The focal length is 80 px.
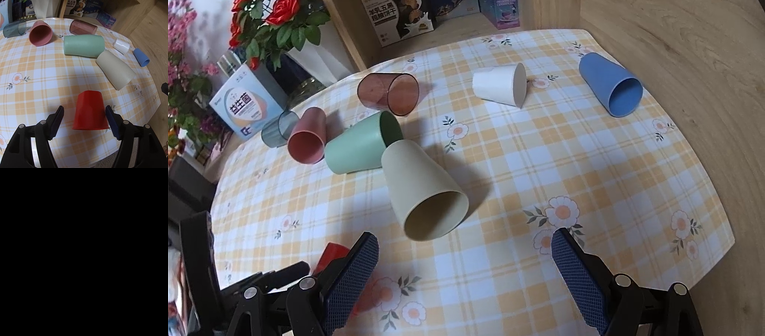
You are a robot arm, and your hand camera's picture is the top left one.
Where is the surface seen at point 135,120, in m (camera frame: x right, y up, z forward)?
(0.167, -0.116, 0.200)

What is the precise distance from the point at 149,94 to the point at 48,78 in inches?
16.87

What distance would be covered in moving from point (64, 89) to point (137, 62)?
17.12 inches

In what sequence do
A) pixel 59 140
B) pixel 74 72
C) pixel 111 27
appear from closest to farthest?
pixel 59 140 < pixel 74 72 < pixel 111 27

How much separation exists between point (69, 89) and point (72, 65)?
68mm

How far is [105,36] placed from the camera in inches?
14.40

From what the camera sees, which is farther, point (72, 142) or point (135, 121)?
point (135, 121)

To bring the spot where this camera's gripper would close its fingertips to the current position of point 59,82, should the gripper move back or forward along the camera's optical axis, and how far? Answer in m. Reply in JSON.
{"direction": "forward", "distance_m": 0.044}

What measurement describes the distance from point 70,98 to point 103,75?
0.120 meters

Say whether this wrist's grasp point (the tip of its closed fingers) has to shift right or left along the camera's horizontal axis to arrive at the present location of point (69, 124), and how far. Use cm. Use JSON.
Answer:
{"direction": "left", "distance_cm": 2.9}

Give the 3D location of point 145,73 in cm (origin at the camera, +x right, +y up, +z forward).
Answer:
(36.4, 6.6, 36.5)

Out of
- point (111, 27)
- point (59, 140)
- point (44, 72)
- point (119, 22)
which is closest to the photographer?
point (59, 140)

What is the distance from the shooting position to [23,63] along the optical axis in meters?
0.160

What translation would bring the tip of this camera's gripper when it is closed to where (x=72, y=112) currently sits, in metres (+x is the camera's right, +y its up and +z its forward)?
(-0.024, -0.020, 0.027)

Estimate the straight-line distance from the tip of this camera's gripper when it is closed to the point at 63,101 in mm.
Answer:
52

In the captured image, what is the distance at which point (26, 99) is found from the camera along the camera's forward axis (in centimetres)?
13.3

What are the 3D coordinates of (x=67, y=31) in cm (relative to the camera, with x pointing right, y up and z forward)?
(-6.9, 22.0, 27.5)

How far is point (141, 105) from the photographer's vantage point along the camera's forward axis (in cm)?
23.8

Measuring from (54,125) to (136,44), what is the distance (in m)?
0.692

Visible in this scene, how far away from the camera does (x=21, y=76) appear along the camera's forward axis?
0.147m

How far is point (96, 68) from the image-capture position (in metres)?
0.229

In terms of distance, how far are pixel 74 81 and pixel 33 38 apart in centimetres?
18.7

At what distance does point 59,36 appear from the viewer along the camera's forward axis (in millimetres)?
245

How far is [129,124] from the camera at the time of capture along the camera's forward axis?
65 millimetres

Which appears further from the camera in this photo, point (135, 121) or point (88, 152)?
point (135, 121)

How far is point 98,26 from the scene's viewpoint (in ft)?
1.347

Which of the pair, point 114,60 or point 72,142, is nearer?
point 72,142
